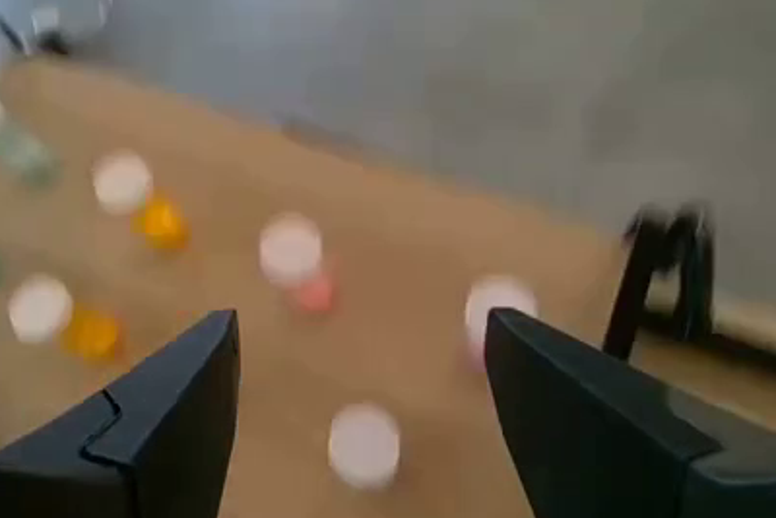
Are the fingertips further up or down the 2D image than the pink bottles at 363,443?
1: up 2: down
1
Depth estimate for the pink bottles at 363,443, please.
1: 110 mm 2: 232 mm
2
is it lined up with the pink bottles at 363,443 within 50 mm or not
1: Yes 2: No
2
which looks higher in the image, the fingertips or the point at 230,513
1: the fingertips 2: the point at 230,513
1
